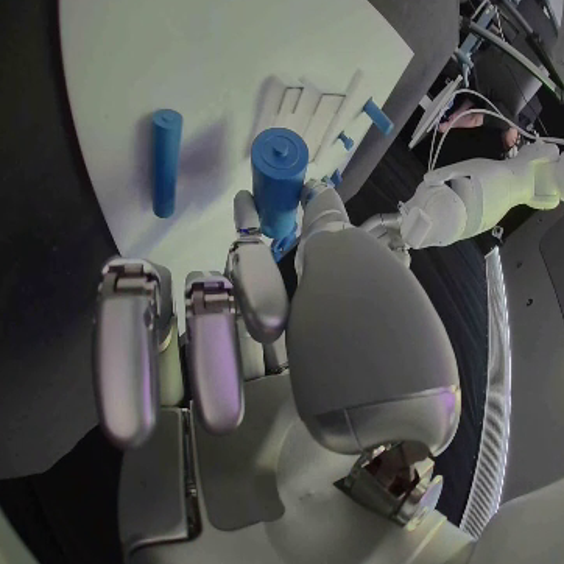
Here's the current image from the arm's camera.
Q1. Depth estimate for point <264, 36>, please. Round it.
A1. The photo places point <264, 36> at a depth of 8 centimeters.

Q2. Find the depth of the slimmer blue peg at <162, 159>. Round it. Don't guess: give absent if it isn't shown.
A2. In this image, the depth of the slimmer blue peg at <162, 159> is roughly 8 centimeters.

